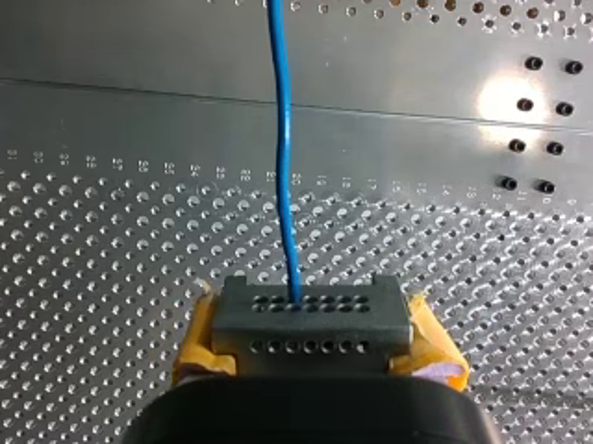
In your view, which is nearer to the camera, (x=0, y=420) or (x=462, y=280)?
(x=462, y=280)

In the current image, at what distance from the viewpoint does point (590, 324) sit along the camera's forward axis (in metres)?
0.478

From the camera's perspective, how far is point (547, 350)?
0.484 meters

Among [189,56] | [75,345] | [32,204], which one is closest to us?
[189,56]

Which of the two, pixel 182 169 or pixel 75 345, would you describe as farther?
pixel 75 345

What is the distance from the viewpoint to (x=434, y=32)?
16.14 inches

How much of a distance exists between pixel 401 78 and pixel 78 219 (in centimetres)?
27.5

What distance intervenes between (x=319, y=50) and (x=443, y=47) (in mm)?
91

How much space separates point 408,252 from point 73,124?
11.08 inches

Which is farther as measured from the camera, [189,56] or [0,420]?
[0,420]

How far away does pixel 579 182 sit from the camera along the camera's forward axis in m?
0.441

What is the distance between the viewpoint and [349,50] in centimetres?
41.4

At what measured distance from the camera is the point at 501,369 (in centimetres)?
48.8

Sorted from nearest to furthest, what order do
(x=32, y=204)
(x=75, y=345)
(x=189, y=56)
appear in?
(x=189, y=56) → (x=32, y=204) → (x=75, y=345)

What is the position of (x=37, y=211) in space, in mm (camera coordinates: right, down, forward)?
(-206, -8, 449)

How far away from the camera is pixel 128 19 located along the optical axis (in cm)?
40.9

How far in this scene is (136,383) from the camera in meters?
0.492

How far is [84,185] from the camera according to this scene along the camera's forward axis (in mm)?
443

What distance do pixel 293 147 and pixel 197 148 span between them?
0.245ft

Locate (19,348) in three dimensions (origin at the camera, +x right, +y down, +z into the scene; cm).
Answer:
(-23.9, 11.0, 48.2)

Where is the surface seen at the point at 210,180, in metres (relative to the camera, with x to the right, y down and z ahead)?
(-0.068, -0.033, 0.441)

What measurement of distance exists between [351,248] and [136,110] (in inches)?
7.89

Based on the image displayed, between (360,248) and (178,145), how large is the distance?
166 millimetres
